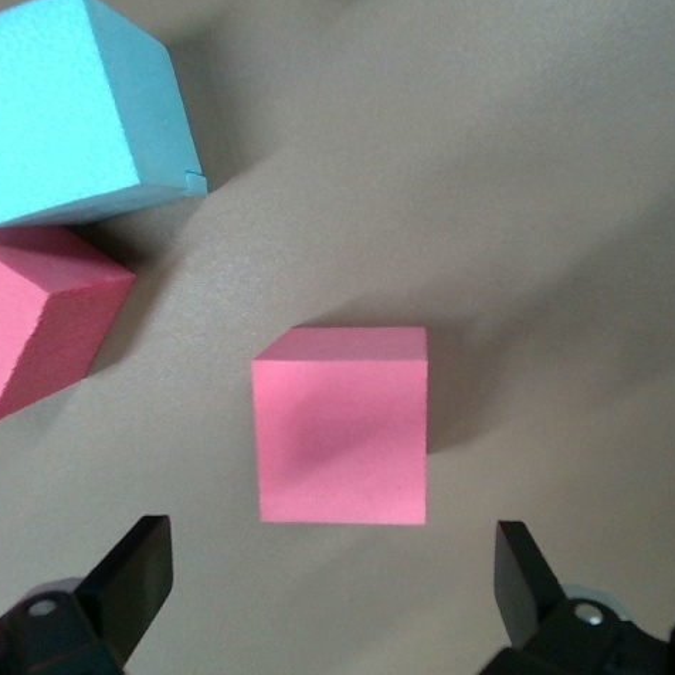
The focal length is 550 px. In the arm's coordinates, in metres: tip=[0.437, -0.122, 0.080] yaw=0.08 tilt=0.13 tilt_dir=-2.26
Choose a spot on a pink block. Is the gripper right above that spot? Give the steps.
Pink block: pixel (341, 421)
Going straight down, the gripper lands at: (347, 501)
Gap right in the picture ~ -0.002 m
Gap up in the picture ~ 0.029 m
Picture right, in the arm's axes = (cos(yaw), sin(yaw)) = (cos(0.08), sin(0.08)) = (0.997, 0.080)
Picture up, in the arm's axes = (-sin(yaw), cos(yaw)) = (-0.080, 0.997)
Move = gap right * picture right + gap up * picture up = -0.002 * (0.997, 0.080) + 0.029 * (-0.080, 0.997) = (-0.004, 0.029) m
Goal = tip + move = (0.437, -0.122) + (-0.004, 0.029) = (0.433, -0.093) m
Length of the move = sqrt((-0.004)**2 + 0.029**2) = 0.029 m
Lined up (within 0.02 m)? 0.029 >= 0.02, so no
